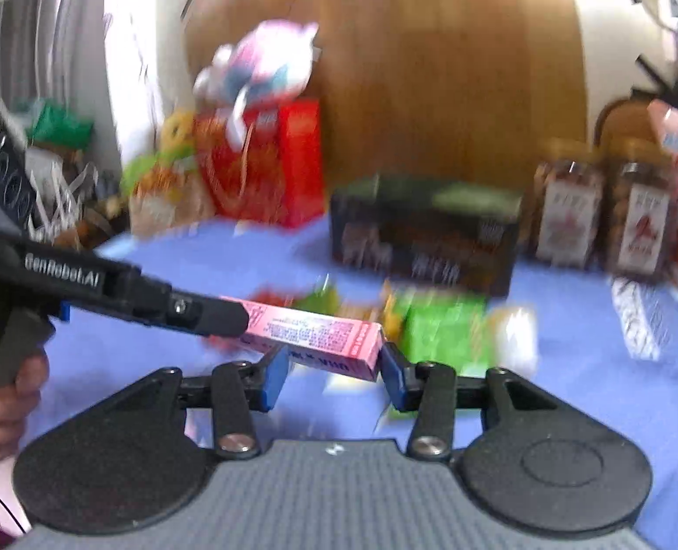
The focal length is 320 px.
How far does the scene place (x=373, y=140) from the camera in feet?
1.62

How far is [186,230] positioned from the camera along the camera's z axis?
514mm

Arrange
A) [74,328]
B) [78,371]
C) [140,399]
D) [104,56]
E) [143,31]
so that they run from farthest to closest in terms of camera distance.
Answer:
[143,31] → [104,56] → [74,328] → [78,371] → [140,399]

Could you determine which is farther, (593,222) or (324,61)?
(324,61)

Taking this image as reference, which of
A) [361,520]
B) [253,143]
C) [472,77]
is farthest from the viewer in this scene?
[253,143]

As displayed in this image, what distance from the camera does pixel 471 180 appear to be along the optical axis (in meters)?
0.45

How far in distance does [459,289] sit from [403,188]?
0.569 ft

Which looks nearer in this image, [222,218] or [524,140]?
[524,140]

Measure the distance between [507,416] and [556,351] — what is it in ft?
0.66

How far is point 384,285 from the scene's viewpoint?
32.9 cm

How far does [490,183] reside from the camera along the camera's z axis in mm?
434

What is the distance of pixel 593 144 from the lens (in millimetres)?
321

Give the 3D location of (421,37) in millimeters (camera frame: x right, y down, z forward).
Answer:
(121, -340, 367)

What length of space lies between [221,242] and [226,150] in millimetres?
154

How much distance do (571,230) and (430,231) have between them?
0.19 metres

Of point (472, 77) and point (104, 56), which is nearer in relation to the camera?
point (472, 77)

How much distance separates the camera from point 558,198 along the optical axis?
30.6cm

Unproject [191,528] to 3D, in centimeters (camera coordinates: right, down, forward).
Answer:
(-2.2, 3.8, 3.4)

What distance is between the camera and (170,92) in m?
0.64

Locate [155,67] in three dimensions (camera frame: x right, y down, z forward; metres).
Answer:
(-0.469, -0.537, 0.616)

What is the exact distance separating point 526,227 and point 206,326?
1.334 feet

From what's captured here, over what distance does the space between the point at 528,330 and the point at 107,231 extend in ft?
2.75

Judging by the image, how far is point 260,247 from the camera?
430 mm
